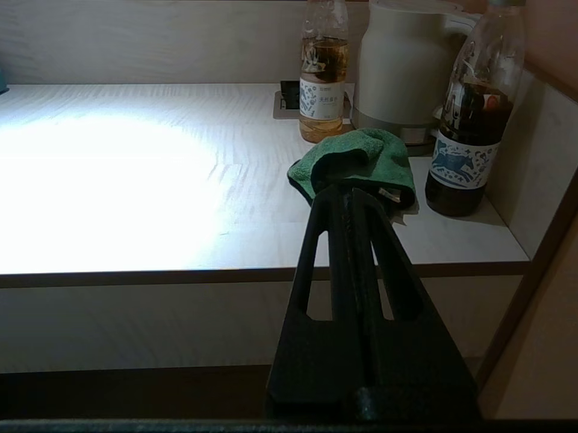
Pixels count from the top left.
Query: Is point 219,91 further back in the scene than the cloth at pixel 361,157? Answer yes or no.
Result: yes
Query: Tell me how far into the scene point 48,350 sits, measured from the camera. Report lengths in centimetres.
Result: 44.6 centimetres
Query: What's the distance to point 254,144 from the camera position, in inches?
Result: 22.5 inches
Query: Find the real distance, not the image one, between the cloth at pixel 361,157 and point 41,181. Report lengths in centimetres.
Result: 39.8 centimetres
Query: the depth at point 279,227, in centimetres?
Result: 42.5 centimetres
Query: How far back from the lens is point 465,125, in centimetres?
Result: 36.5 centimetres
